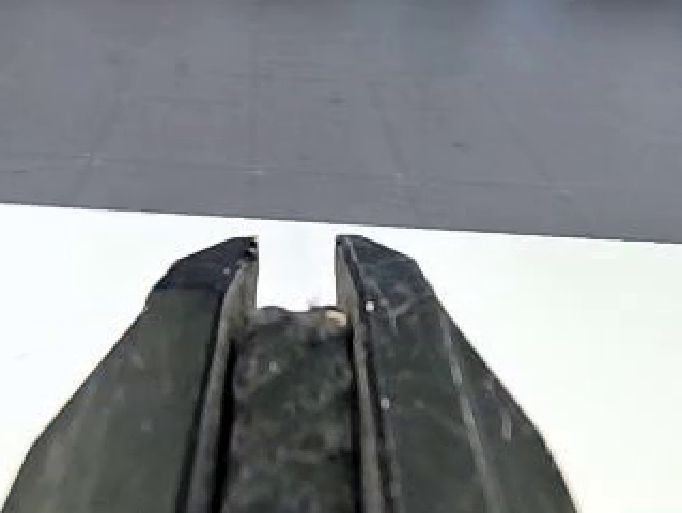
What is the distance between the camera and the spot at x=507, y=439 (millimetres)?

60 mm.

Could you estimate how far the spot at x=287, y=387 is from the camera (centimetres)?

7 cm.

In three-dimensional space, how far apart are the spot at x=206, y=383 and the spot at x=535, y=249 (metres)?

0.45 m.

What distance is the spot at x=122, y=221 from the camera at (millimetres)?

454 mm.

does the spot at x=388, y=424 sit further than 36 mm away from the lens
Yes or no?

Yes.

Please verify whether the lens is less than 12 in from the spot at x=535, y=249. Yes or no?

No.

